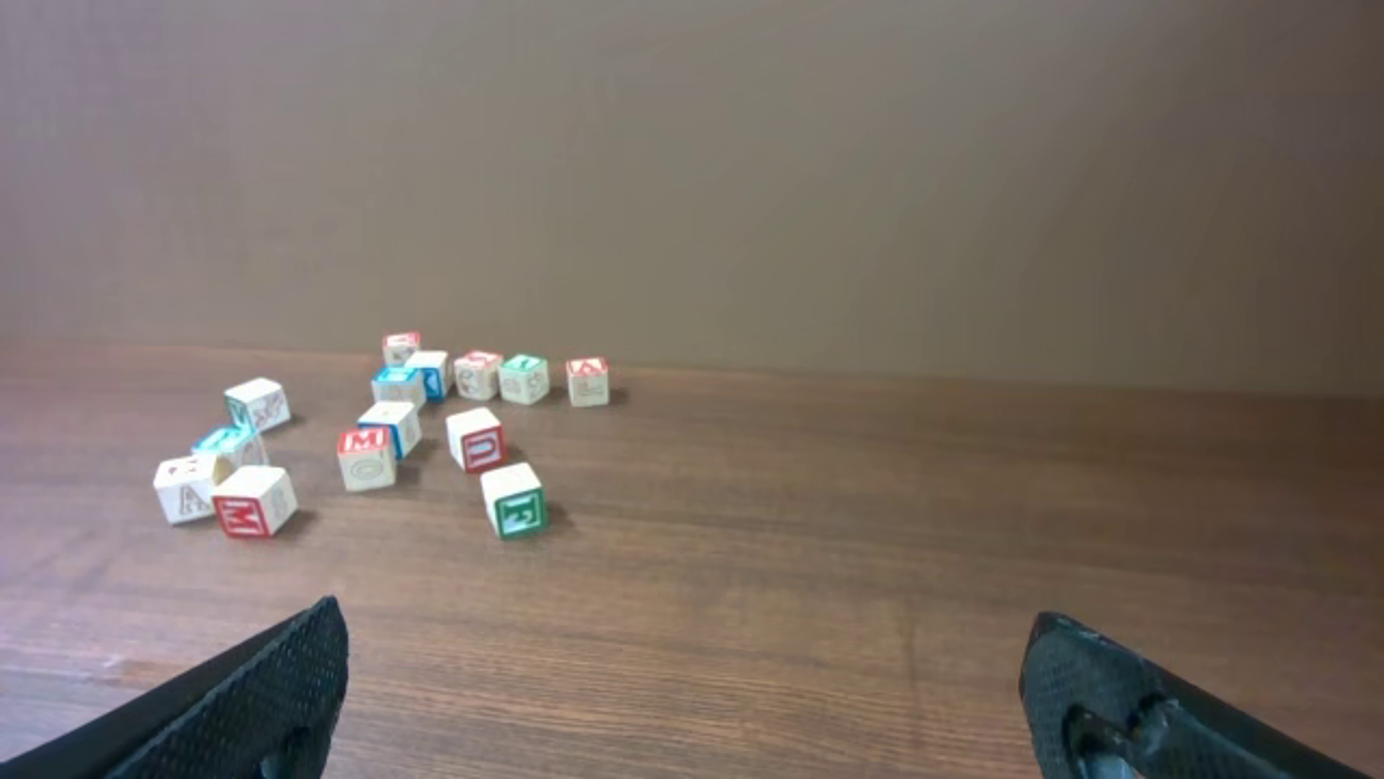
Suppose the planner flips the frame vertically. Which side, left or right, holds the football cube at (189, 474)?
Left.
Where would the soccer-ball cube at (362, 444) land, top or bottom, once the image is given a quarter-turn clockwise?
Top.
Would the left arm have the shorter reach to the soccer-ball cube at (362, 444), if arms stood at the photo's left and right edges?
Yes.
